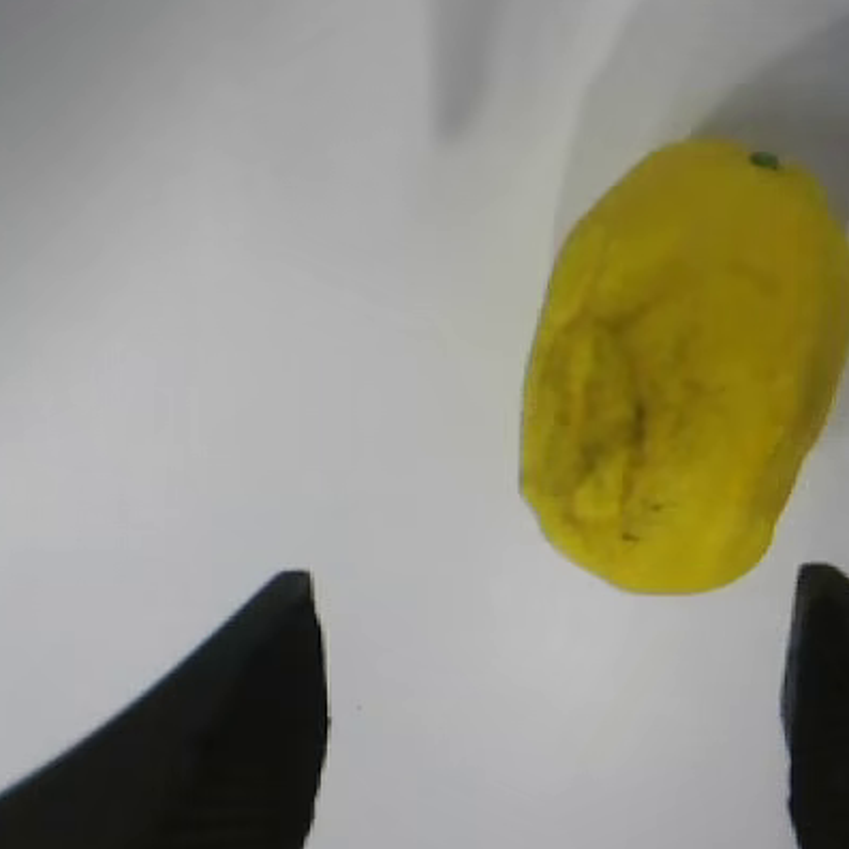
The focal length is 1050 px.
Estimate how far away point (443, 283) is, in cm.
19.2
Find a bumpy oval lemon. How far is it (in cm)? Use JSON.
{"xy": [693, 332], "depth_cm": 14.4}
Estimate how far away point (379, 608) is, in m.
0.219
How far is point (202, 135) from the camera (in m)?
0.187
